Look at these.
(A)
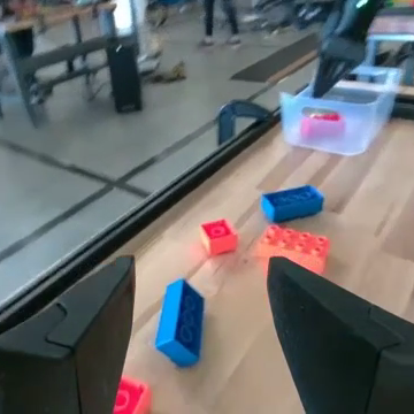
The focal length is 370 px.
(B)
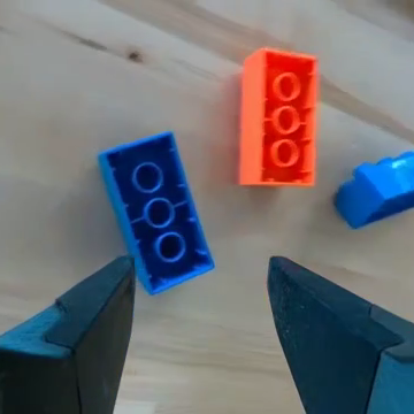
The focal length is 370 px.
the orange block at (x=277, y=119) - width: 3.7cm
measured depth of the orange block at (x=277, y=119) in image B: 17.9cm
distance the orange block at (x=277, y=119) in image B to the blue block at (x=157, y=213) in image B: 7.4cm
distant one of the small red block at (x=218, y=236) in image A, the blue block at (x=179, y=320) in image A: the small red block
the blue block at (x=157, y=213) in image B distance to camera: 16.7cm
